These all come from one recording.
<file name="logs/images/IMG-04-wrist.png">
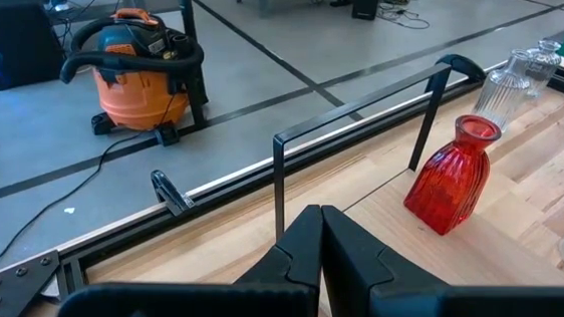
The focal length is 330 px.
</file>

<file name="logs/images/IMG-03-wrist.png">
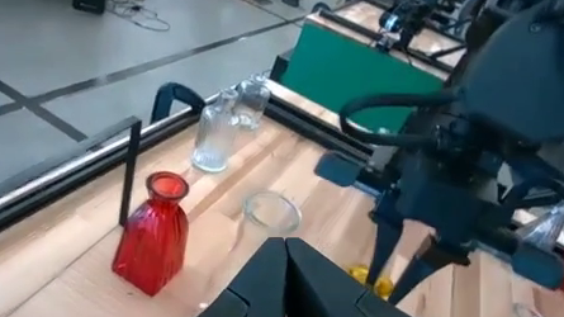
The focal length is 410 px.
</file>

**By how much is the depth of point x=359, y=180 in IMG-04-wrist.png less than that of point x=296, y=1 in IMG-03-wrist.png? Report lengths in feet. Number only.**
15.9

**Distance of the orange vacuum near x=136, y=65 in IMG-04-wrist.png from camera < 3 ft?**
no

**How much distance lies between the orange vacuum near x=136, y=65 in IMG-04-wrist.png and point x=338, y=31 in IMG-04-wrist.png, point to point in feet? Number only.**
7.2

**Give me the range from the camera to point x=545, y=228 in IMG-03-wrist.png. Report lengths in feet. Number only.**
2.3

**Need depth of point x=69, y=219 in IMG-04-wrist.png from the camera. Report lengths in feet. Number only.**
4.8

